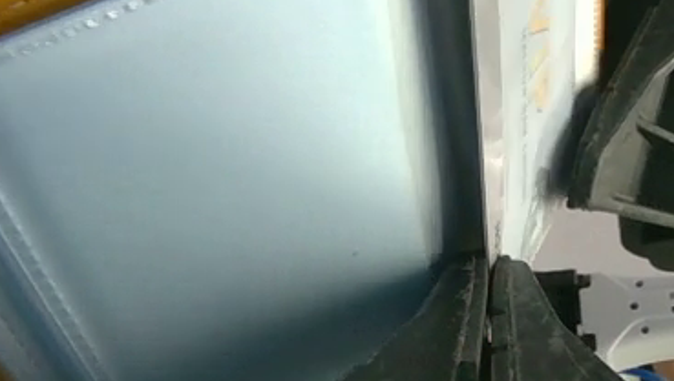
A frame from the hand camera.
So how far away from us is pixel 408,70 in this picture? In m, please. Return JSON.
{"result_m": 0.109}
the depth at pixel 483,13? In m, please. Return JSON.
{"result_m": 0.117}
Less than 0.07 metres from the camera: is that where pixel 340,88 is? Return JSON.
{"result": false}
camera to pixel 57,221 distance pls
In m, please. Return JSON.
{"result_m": 0.090}
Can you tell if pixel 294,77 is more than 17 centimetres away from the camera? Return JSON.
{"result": false}
